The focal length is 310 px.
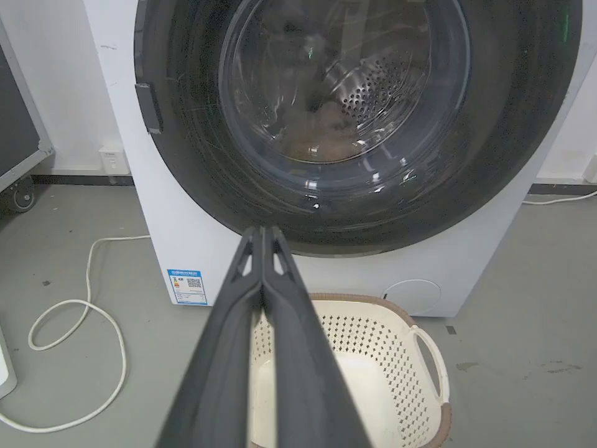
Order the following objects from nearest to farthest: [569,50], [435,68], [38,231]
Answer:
[569,50], [435,68], [38,231]

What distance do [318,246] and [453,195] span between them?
0.201 m

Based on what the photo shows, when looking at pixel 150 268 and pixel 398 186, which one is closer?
pixel 398 186

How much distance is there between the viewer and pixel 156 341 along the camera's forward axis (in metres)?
0.611

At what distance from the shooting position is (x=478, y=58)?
1.132 feet

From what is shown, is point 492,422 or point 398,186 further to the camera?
point 492,422

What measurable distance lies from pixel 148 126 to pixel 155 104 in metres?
0.030

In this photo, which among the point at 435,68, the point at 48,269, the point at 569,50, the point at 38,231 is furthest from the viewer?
the point at 38,231

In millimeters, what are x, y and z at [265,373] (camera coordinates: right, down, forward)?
(-62, 277, 563)

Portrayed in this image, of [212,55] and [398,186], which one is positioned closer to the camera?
[212,55]

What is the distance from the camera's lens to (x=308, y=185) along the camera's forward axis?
1.569ft

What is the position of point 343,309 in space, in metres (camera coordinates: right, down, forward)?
(0.079, 0.153, 0.555)

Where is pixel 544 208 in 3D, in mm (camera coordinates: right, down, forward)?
(807, -51, 1054)

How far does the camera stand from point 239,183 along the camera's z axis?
44.0cm

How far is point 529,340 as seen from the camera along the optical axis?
67.0 cm

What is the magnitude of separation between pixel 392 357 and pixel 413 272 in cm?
15.5

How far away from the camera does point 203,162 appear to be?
412mm

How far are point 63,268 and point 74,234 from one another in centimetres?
15.4

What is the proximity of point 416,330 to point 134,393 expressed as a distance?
504 mm

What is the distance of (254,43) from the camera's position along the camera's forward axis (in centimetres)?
37.2

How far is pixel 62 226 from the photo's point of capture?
897 mm

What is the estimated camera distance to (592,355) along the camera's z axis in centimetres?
64.5

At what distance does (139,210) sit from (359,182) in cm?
80.4
